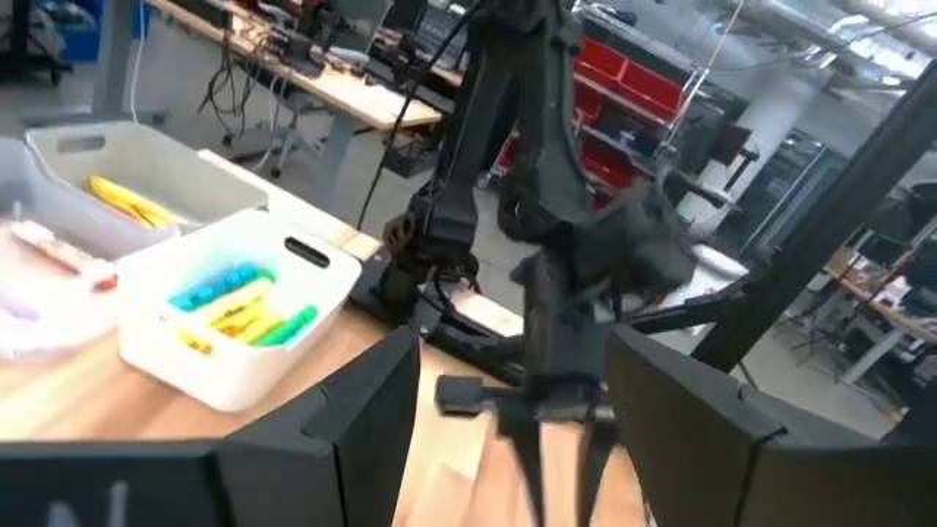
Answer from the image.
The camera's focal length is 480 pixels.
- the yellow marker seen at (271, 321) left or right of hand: Left
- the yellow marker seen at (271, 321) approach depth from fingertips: 32.7 centimetres
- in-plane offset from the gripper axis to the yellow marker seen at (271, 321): Left: 21.1 centimetres / down: 15.5 centimetres
